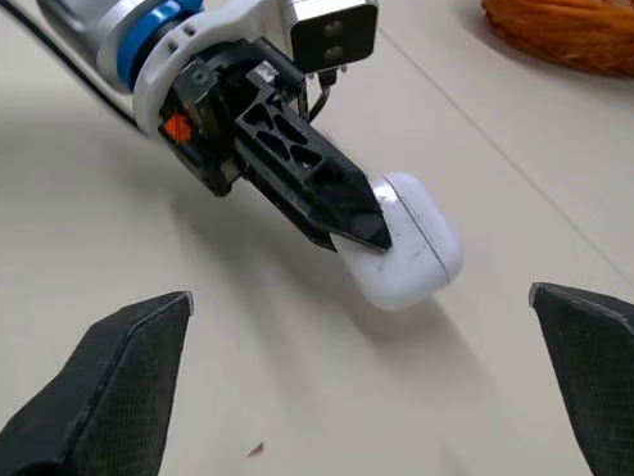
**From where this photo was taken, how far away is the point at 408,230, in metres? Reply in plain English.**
The distance from the camera to the point at 408,230 is 0.204 m.

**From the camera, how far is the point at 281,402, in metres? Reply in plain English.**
Seen from the camera, the point at 281,402 lies at a depth of 0.198 m.

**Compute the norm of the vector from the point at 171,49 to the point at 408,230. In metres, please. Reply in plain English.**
In the real scene, the point at 171,49 and the point at 408,230 are separated by 0.124 m, point to point.

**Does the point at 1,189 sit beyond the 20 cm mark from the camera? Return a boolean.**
true

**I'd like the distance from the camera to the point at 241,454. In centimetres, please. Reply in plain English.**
Measured from the camera, the point at 241,454 is 18.0 cm away.

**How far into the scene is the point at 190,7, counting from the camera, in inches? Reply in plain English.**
The point at 190,7 appears at a camera distance of 8.8 in.

